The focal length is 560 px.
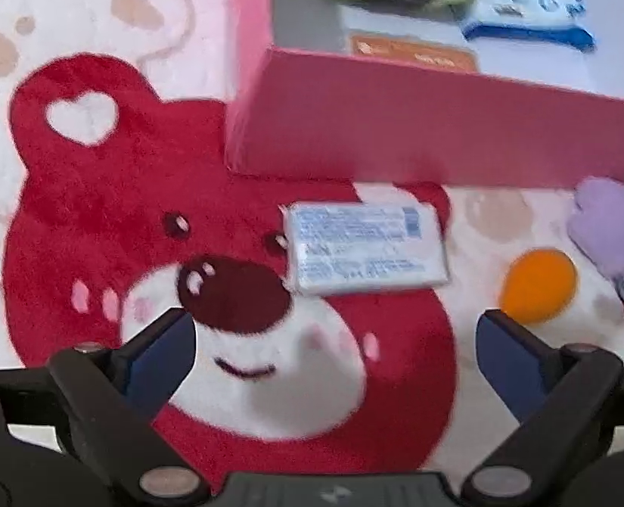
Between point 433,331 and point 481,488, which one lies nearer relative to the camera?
point 481,488

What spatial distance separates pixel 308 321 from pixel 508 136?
0.13 m

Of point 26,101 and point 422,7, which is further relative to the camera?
point 422,7

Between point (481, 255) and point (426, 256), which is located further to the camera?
point (481, 255)

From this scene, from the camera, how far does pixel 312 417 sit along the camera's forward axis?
0.817 ft

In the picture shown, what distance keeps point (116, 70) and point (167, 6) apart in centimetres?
5.4

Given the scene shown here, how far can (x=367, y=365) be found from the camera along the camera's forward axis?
26.6 cm

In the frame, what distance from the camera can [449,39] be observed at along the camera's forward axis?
34.6 centimetres

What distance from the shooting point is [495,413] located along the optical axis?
10.86 inches

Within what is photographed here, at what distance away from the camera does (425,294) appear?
11.35 inches

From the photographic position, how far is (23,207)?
0.24 meters

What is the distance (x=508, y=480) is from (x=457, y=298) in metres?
0.24

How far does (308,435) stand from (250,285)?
0.07 metres

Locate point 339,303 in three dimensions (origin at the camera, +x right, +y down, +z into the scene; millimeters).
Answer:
(13, 24, 271)

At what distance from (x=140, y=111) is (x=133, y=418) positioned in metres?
0.23

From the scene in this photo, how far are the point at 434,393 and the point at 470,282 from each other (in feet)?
0.22

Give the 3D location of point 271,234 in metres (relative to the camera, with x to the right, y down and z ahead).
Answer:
(-0.020, -0.009, 0.272)

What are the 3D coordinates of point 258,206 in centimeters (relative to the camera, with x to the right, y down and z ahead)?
(-2.6, -2.3, 27.5)

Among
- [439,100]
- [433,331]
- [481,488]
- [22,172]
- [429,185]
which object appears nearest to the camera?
[481,488]

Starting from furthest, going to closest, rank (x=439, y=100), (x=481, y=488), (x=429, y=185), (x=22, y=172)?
(x=429, y=185) > (x=22, y=172) > (x=439, y=100) > (x=481, y=488)

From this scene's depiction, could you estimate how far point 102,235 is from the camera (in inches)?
9.78

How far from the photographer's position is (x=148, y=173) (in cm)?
26.5

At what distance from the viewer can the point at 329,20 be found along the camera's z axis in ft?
1.07
